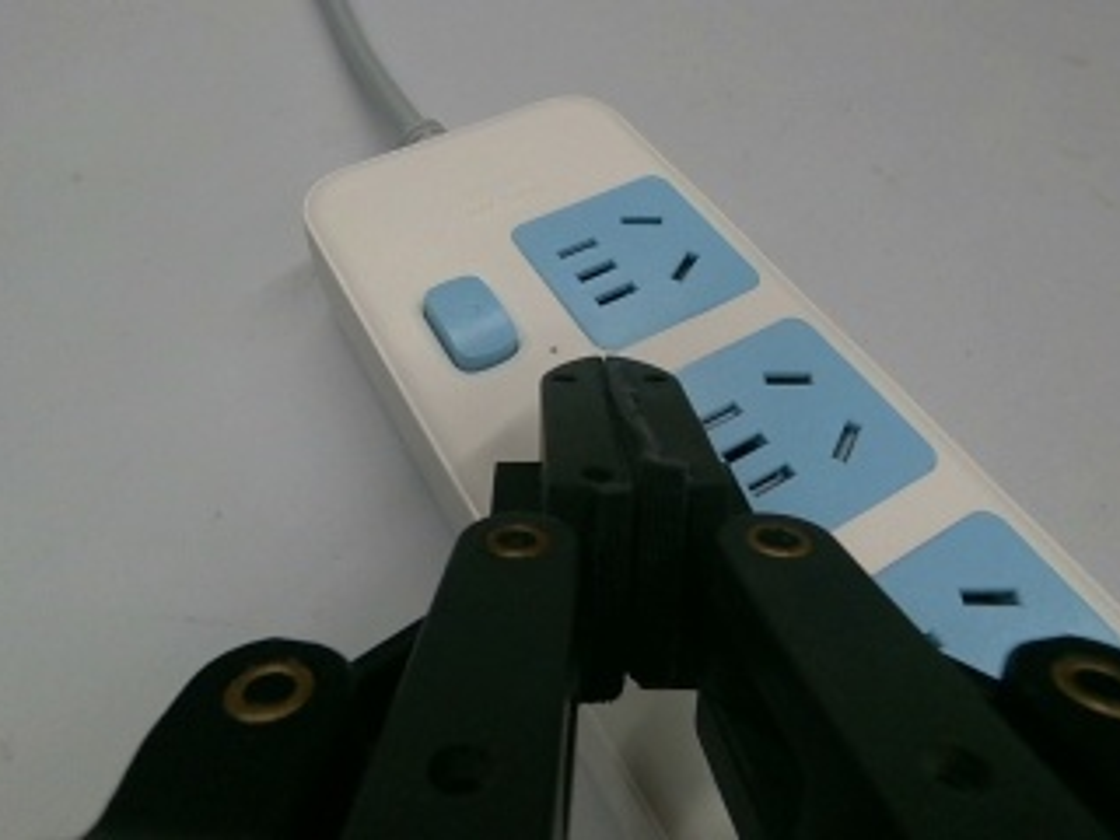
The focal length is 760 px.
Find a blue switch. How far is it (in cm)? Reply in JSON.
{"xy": [470, 320], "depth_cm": 12.6}
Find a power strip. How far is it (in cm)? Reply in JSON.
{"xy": [526, 250], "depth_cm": 13.8}
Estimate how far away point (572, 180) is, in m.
0.15
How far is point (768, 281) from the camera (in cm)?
13.5
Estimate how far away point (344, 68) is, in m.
0.22
